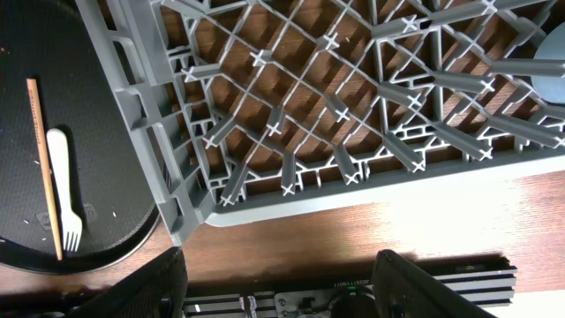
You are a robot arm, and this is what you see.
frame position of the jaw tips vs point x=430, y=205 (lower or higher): Lower.
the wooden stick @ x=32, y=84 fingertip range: 14in.
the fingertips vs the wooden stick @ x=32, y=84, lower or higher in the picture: Lower.
